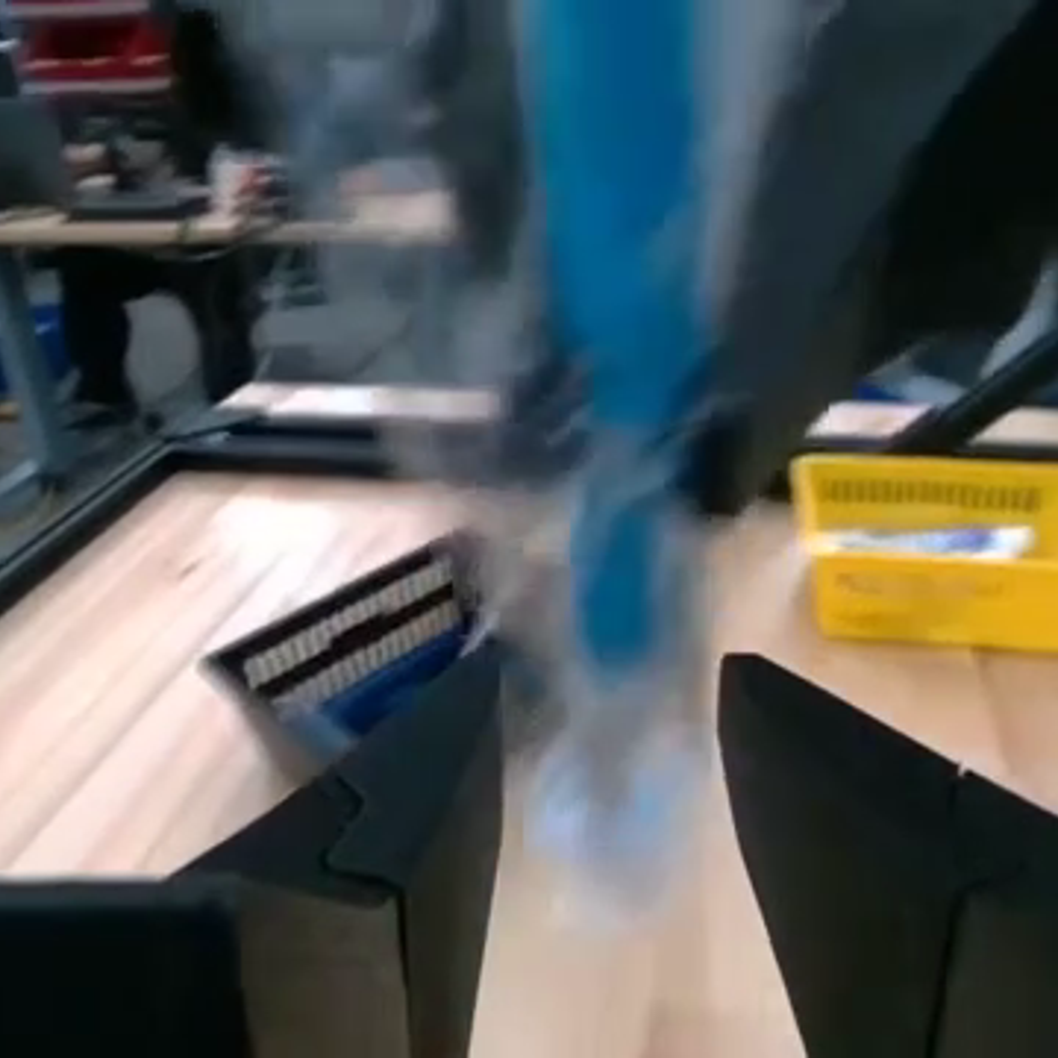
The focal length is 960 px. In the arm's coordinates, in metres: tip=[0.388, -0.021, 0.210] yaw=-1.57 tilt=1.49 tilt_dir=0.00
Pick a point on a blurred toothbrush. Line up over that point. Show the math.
Blurred toothbrush: pixel (609, 504)
Where the gripper would land: below the picture
Error right in the picture ≈ -0.003 m
Error up in the picture ≈ -0.019 m, after correcting for the viewing angle (in raw pixels, the point is above the landing spot)
Picture right, in the arm's axes = (cos(yaw), sin(yaw)) = (cos(-1.57), sin(-1.57)) = (0.001, -1.000)
Picture up, in the arm's axes = (-sin(yaw), cos(yaw)) = (1.000, 0.001)
Move = error right × picture right + error up × picture up = -0.003 × (0.001, -1.000) + (-0.019) × (1.000, 0.001) = (-0.019, 0.003) m
Target = tip + move = (0.388, -0.021) + (-0.019, 0.003) = (0.369, -0.018) m
Distance to move = √((-0.019)² + 0.003²) = 0.019 m
Lined up already (within 0.02 m)? 0.019 < 0.02, so yes
